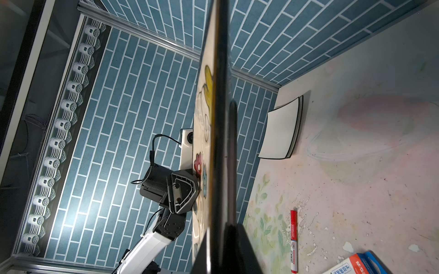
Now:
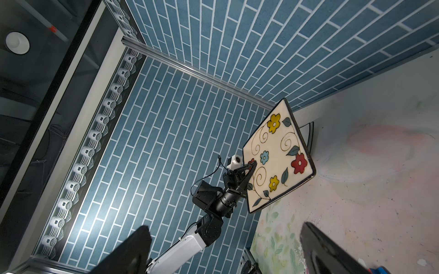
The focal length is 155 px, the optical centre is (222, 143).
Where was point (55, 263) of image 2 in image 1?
[41, 260]
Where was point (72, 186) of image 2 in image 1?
[46, 182]
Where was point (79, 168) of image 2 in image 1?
[51, 162]
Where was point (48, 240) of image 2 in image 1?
[29, 238]
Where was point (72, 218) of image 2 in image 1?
[52, 214]
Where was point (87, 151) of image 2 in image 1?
[56, 143]
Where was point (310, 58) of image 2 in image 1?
[299, 17]
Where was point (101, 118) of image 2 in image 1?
[67, 105]
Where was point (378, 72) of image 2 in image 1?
[377, 31]
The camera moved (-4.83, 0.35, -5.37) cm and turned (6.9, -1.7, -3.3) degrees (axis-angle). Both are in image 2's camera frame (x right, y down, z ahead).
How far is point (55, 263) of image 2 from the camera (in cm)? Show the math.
Same point in image 1: (41, 260)
Lens distortion: small, but non-square pixels can throw off triangulation
Depth: about 67.8 cm
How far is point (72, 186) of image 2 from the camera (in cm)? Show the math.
Same point in image 1: (46, 182)
Lens distortion: small
With the camera's turn undone = (46, 182) rotated by (-6.9, 1.7, 3.3) degrees = (48, 191)
Parallax in x = 48 - 72 = -24 px
Pixels from centre = 48 - 222 = -174 px
Depth = (focal length * move right - pixels from centre * move ahead) / parallax = (155 * (-4.83) - (-174) * (-5.37)) / (-24) = (-748.65 - 934.38) / (-24) = -1683.03 / (-24) = 70.1 cm
